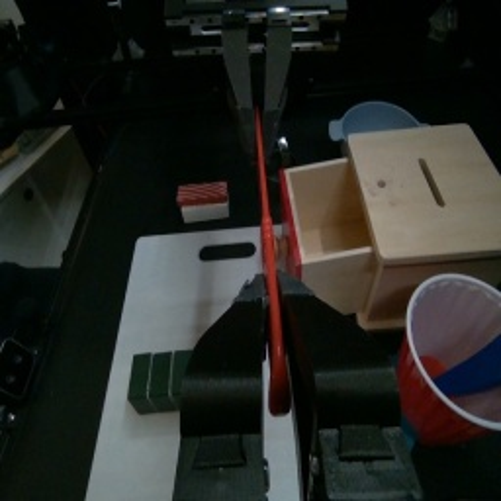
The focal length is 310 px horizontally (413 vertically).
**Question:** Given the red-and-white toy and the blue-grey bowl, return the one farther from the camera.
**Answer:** blue-grey bowl

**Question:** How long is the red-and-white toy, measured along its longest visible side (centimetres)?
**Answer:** 7.0

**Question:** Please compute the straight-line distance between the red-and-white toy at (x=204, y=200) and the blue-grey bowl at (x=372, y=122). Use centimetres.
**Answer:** 30.8

